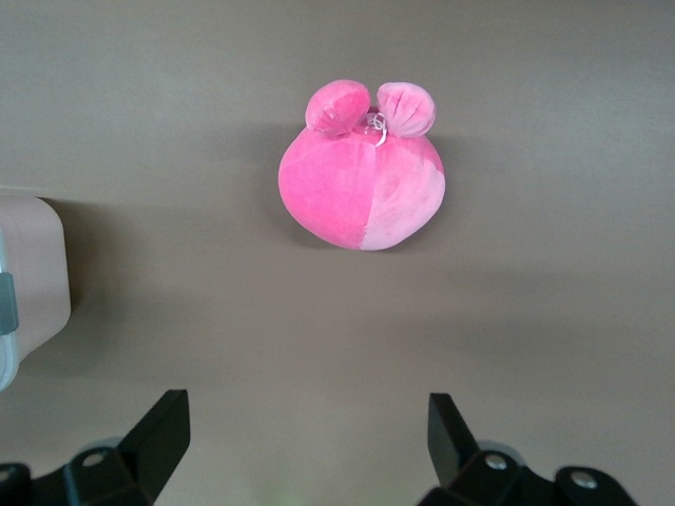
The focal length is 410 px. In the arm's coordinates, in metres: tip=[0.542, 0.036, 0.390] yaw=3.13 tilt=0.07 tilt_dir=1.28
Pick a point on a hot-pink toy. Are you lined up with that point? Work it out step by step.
Hot-pink toy: at (362, 179)
Spot straight below the gripper: (334, 245)
Gap right in the image ≈ 0.031 m
Gap up in the image ≈ 0.087 m
Image right, in the arm's axes = (cos(yaw), sin(yaw)) = (cos(3.13), sin(3.13)) = (-1.000, 0.012)
Image up, in the arm's axes = (-sin(yaw), cos(yaw)) = (-0.012, -1.000)
Move = gap right × image right + gap up × image up = 0.031 × (-1.000, 0.012) + 0.087 × (-0.012, -1.000) = (-0.032, -0.087) m
New position = tip + move = (0.542, 0.036) + (-0.032, -0.087) = (0.510, -0.051) m
Distance to move = √((-0.032)² + (-0.087)²) = 0.093 m
Lined up (within 0.02 m)? 0.093 ≥ 0.02, so no
